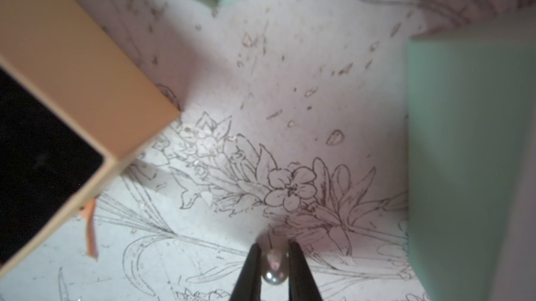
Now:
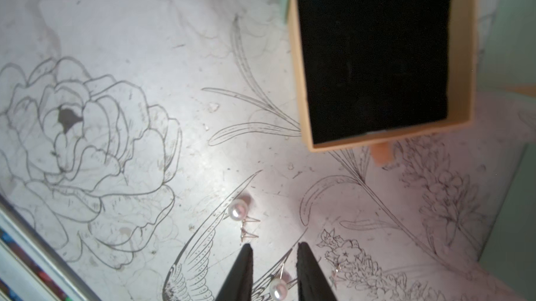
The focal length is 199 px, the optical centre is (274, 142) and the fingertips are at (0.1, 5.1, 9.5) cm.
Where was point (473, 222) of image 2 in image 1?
[371, 215]
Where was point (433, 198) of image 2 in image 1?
[282, 212]
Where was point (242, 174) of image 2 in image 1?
[49, 277]
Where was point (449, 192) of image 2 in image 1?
[302, 194]
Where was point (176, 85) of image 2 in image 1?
out of view
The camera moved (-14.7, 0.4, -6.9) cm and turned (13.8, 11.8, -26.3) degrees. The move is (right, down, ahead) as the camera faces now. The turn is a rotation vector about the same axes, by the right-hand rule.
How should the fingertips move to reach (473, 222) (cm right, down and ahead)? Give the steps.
Match in image 1: (371, 215)
Lens distortion: small
Without the rotation = (371, 215) rotated by (-13.8, -11.8, 26.3) degrees = (280, 299)
Disparity in x = 280 - 473 = -193 px
Pixels from centre = 280 - 274 = 6 px
Depth = (focal length * move right - pixels from centre * move ahead) / disparity = (199 * (-14.7) - 6 * (-6.9)) / (-193) = (-2925.3 - (-41.4)) / (-193) = -2883.9 / (-193) = 14.9 cm
Right of the camera: about 15.0 cm
Down from the camera: about 5.7 cm
From the fingertips = (right, down, depth) - fingertips = (15.0, 5.7, 14.9) - (0.1, 5.1, 9.5) = (14.9, 0.6, 5.4) cm
Between the fingers? no
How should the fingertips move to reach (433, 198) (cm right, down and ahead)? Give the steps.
Match in image 1: (282, 212)
Lens distortion: small
Without the rotation = (282, 212) rotated by (-13.8, -11.8, 26.3) degrees = (191, 259)
Disparity in x = 191 - 433 = -242 px
Pixels from centre = 191 - 274 = -83 px
Depth = (focal length * move right - pixels from centre * move ahead) / disparity = (199 * (-14.7) - (-83) * (-6.9)) / (-242) = (-2925.3 - 572.7) / (-242) = -3498 / (-242) = 14.5 cm
Right of the camera: about 11.6 cm
Down from the camera: about 3.8 cm
From the fingertips = (right, down, depth) - fingertips = (11.6, 3.8, 14.5) - (0.1, 5.1, 9.5) = (11.5, -1.3, 5.0) cm
Between the fingers? no
